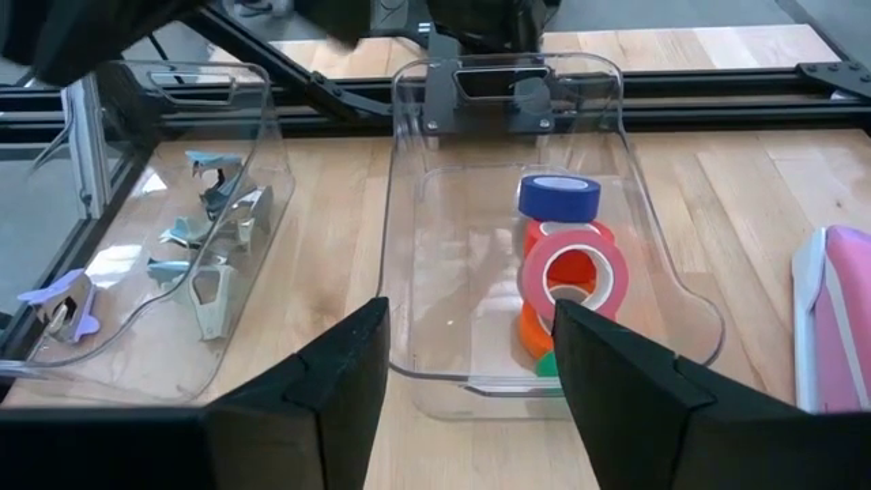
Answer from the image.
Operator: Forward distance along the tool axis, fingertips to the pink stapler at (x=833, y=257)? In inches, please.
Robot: 6.8
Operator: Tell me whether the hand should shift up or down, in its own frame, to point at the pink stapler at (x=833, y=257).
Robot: down
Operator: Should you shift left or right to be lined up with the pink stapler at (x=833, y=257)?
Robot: right
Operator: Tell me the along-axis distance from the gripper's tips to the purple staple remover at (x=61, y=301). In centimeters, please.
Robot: 18.9
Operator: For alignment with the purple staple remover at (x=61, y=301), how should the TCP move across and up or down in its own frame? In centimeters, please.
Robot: left 28.4, down 9.7
